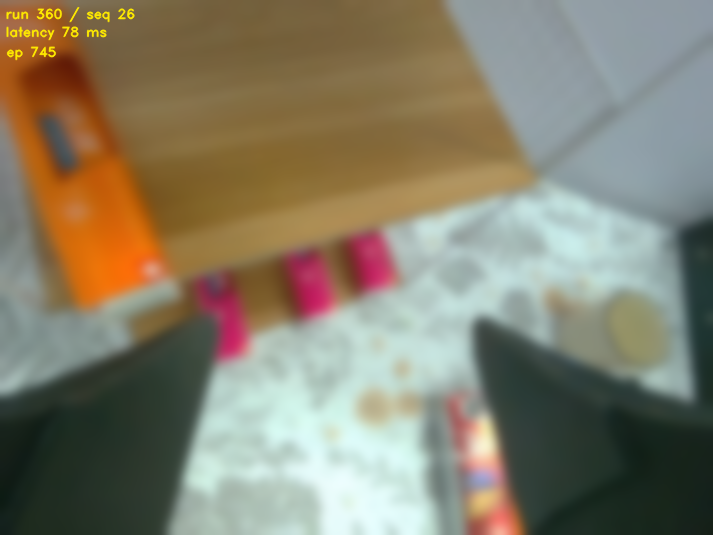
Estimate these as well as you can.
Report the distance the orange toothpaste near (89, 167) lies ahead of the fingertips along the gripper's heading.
About 76 millimetres

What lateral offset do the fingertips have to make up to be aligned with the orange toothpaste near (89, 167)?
Left by 114 millimetres

